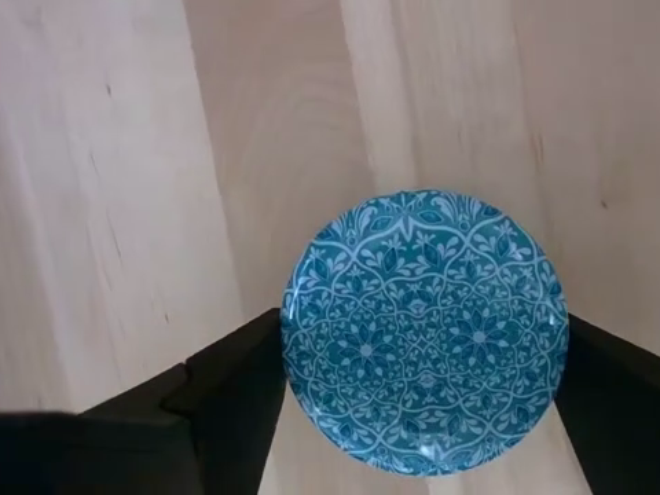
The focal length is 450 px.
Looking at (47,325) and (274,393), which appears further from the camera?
(47,325)

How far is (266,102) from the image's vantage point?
0.441 feet

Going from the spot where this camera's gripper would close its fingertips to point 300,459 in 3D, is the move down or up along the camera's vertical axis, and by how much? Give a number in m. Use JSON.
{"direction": "down", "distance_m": 0.045}

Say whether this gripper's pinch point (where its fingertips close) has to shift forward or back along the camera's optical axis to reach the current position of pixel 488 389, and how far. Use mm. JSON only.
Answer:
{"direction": "back", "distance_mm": 22}

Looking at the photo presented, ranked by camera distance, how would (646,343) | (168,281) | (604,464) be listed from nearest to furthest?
(604,464), (646,343), (168,281)

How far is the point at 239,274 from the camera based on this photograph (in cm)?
13.9

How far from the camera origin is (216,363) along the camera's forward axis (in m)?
0.08

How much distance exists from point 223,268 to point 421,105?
0.250 feet

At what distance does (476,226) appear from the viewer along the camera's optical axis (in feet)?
0.28

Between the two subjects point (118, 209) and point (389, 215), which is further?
point (118, 209)

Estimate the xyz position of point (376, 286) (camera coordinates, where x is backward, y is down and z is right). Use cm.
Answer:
(-8.9, 0.8, 0.9)

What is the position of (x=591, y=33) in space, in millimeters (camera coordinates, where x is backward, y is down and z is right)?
(-116, -59, 72)

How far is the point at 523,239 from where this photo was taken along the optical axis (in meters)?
0.09

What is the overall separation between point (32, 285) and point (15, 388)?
0.04 meters

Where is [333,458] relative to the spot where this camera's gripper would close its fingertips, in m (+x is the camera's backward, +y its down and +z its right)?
(-0.027, 0.044, -0.020)

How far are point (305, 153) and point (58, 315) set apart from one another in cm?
9.7

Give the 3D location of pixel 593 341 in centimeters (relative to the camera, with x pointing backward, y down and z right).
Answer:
(-8.1, 1.8, 5.1)

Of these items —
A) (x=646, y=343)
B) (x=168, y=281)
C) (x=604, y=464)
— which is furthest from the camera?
(x=168, y=281)

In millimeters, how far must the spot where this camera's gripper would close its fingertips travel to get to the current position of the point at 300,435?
56

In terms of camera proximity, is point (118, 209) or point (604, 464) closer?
point (604, 464)

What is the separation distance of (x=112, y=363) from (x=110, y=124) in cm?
7.6

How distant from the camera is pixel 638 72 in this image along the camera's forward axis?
0.370 feet

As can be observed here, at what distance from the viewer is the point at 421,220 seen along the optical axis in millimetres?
87

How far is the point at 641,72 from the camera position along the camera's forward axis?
11.3cm

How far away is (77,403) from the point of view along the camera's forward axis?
15.3cm

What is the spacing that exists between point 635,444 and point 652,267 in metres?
0.07

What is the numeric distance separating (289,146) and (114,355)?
0.09 m
